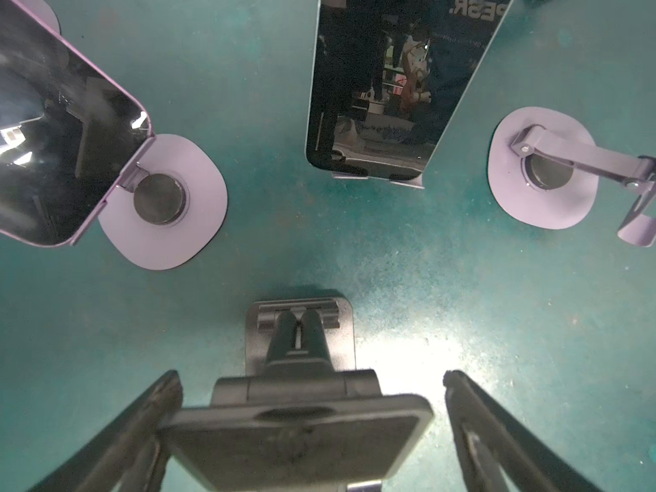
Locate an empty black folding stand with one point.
column 296, row 441
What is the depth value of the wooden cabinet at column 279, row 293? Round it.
Wooden cabinet not found
